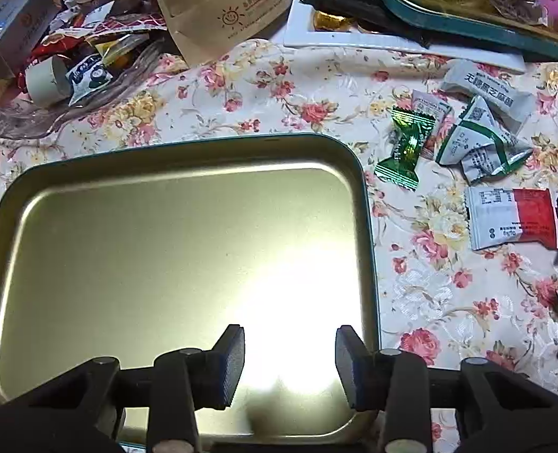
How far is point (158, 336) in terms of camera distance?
0.258 m

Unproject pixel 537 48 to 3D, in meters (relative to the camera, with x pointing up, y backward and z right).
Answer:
(0.172, -0.288, 0.242)

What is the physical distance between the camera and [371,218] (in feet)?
0.902

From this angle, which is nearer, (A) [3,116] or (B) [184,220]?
(B) [184,220]

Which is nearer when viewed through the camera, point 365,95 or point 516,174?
point 516,174

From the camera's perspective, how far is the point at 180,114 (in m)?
0.323

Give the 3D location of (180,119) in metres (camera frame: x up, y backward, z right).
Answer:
(0.092, -0.323, -0.085)

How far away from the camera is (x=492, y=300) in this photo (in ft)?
0.783

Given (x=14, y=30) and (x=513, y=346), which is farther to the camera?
(x=14, y=30)

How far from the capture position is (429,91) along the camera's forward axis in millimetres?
315

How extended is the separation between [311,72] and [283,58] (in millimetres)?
27

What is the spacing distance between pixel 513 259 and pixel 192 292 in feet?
0.755

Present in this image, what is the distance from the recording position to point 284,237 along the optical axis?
10.84 inches

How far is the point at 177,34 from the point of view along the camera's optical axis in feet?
1.064

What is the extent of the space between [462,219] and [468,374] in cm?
20.6

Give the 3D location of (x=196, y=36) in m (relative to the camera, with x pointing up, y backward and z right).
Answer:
(0.176, -0.330, -0.076)

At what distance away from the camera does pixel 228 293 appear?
0.867ft

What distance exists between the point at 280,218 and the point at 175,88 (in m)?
0.149

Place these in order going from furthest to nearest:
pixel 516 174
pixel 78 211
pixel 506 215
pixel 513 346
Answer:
pixel 78 211
pixel 516 174
pixel 506 215
pixel 513 346

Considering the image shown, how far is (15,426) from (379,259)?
0.785 feet

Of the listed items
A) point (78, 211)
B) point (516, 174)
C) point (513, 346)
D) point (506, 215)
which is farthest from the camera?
point (78, 211)

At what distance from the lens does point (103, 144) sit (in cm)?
32.2

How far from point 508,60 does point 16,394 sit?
518 mm
